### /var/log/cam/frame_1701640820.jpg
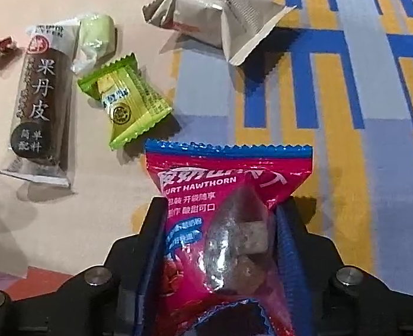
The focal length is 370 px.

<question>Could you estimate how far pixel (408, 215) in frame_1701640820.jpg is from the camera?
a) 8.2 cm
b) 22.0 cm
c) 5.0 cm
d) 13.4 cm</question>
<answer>d)</answer>
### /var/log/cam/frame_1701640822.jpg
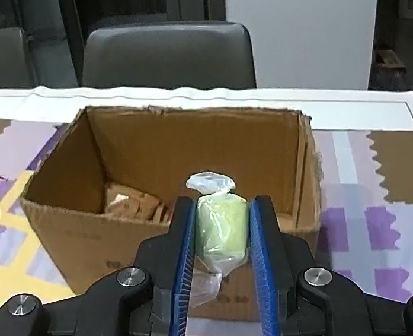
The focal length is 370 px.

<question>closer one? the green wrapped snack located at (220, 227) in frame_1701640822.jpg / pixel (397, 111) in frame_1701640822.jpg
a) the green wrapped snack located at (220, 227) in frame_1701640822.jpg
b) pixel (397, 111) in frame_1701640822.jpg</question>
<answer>a)</answer>
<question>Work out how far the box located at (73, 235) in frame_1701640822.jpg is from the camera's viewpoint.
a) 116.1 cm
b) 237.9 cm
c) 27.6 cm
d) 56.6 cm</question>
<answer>c)</answer>
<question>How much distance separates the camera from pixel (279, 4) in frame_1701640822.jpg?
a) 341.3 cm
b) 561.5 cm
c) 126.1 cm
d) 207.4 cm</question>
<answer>c)</answer>
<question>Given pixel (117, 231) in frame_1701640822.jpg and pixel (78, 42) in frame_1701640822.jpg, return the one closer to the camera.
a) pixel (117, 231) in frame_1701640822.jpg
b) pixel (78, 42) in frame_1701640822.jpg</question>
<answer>a)</answer>
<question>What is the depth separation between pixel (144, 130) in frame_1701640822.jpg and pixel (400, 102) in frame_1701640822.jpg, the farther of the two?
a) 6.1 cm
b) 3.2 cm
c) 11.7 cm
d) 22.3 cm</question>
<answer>d)</answer>
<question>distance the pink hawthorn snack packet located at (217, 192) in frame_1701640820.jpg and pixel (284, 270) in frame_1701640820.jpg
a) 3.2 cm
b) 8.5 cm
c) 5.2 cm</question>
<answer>a)</answer>
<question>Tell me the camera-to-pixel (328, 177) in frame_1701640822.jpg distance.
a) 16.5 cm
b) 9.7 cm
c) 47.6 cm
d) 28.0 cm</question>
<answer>c)</answer>
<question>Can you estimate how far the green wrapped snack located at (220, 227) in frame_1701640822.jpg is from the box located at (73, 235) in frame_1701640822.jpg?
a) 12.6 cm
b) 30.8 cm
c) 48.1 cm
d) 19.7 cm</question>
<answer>d)</answer>
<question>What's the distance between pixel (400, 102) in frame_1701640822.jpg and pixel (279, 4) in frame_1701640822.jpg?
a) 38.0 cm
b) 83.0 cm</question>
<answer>b)</answer>
